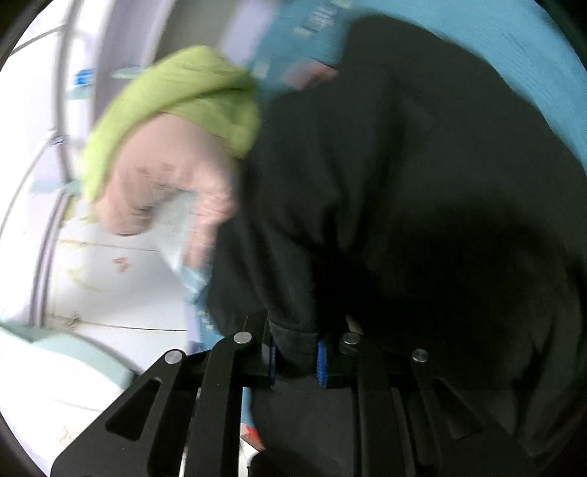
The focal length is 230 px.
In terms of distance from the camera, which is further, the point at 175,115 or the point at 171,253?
the point at 171,253

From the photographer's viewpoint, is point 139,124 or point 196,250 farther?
point 196,250

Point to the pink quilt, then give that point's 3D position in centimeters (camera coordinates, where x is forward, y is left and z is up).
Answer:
(165,173), at (47.2, 30.5, 16.3)

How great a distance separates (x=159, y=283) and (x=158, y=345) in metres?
0.311

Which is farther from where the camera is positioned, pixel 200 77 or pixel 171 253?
pixel 171 253

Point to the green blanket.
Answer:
(176, 95)

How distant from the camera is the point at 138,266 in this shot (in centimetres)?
94.1

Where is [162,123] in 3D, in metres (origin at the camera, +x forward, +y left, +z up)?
(0.444, 0.323, 0.294)

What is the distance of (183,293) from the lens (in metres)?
1.001

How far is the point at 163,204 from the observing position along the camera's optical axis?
60.6 centimetres

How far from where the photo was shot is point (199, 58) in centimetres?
45.6

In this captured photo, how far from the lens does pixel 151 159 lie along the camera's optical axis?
0.453 meters

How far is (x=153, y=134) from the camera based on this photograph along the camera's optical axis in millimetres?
442

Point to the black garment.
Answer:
[404, 184]

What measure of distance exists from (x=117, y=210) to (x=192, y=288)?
19.81 inches

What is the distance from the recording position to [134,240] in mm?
989

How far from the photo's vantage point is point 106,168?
0.482 metres

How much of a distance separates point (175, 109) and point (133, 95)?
0.682 feet

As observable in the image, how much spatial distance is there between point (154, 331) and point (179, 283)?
11.27 inches

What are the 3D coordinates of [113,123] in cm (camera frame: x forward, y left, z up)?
(46.2, 54.8, 36.2)
